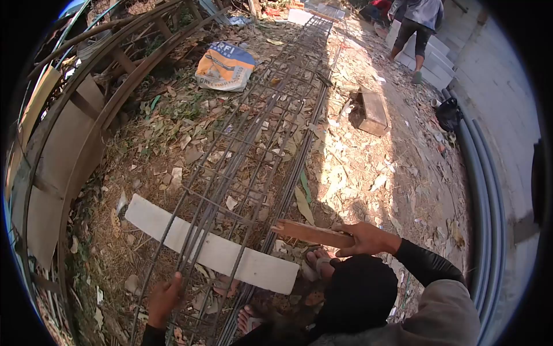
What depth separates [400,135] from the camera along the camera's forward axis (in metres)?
0.950

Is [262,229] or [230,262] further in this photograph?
[262,229]

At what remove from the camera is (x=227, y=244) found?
469 millimetres

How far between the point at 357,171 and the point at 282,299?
0.685m

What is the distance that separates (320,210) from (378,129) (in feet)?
1.972

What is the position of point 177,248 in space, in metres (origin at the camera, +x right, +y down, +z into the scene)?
(-0.277, 0.187, 0.426)

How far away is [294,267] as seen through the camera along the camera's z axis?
0.453 meters

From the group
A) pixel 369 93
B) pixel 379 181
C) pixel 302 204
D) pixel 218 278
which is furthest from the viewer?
pixel 369 93

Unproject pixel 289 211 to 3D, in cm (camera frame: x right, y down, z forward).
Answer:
(5.8, 11.5, 71.4)

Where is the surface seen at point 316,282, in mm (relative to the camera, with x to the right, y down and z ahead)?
(158, 379, 586)

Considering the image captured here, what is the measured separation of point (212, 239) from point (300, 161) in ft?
1.729

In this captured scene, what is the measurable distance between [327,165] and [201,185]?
0.594 metres

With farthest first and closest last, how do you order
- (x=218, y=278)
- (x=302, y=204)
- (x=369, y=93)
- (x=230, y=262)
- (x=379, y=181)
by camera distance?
(x=369, y=93), (x=379, y=181), (x=302, y=204), (x=218, y=278), (x=230, y=262)

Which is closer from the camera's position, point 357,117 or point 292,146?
point 292,146

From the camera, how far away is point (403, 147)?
0.906 m

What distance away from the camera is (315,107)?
3.077 feet

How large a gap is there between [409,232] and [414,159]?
1.606 ft

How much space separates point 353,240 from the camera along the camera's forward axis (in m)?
0.411

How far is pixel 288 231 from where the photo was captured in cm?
45.6

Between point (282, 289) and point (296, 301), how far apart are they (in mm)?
237

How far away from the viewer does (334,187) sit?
0.786 metres

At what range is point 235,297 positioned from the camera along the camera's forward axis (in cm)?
55.0

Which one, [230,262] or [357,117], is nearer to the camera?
[230,262]
